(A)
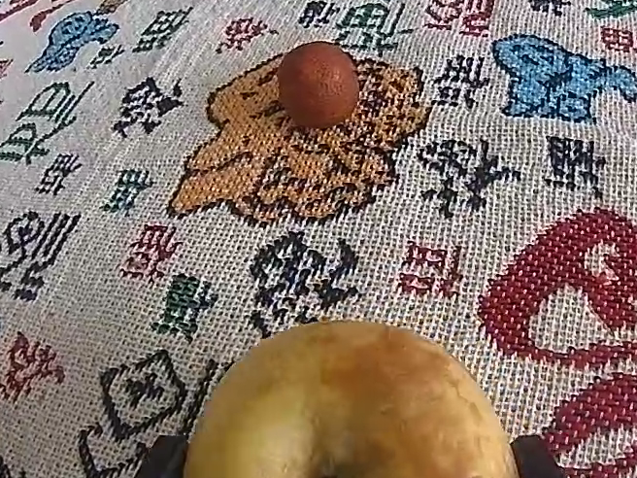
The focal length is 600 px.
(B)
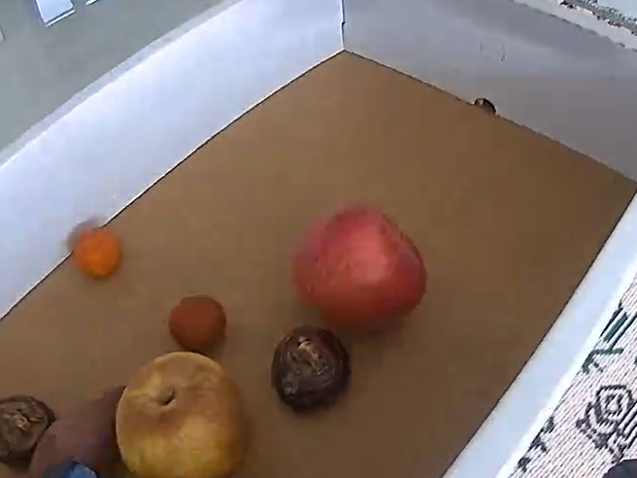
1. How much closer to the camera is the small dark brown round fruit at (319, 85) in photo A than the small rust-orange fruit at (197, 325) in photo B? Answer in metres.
0.113 meters
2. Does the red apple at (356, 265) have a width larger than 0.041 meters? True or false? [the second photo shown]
True
